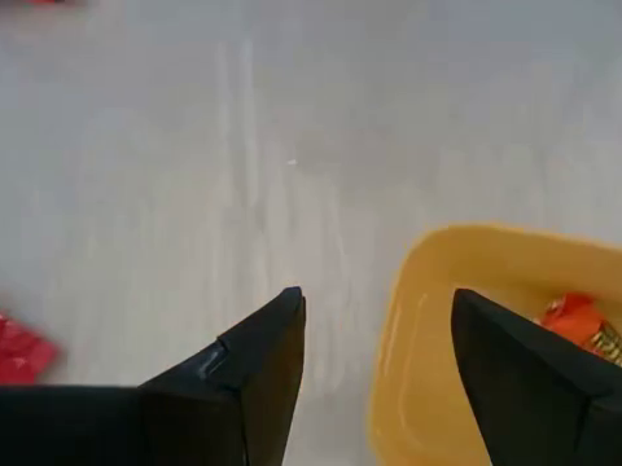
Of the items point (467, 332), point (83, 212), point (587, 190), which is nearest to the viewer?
point (467, 332)

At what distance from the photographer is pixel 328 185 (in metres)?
0.251

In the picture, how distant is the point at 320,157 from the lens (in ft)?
0.849

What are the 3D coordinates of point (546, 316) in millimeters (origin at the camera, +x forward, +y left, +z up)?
(188, -109, -39)

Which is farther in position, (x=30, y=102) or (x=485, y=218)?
(x=30, y=102)

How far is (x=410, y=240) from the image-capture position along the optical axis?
23.0cm

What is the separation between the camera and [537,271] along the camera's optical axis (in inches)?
7.11

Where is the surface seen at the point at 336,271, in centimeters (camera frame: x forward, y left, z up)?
(23.0, -1.4, -2.1)

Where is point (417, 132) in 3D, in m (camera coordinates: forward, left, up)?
(0.255, -0.066, 0.061)

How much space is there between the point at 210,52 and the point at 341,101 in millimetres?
106

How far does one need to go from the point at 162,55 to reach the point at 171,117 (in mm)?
59

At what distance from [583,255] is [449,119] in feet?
0.407

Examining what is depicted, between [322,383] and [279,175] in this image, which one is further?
[279,175]

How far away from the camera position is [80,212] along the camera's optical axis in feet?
0.875

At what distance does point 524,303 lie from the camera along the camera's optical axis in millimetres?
196

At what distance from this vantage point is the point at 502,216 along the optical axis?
0.227 metres

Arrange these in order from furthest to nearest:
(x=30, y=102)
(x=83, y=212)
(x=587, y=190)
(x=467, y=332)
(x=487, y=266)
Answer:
(x=30, y=102) > (x=83, y=212) > (x=587, y=190) > (x=487, y=266) > (x=467, y=332)

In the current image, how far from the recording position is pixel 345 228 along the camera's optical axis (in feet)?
0.783

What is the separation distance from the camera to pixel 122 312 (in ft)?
0.783

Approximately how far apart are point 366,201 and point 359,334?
76 millimetres

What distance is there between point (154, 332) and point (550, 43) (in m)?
0.301

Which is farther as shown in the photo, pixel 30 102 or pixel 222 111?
pixel 30 102

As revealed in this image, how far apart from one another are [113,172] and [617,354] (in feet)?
0.970
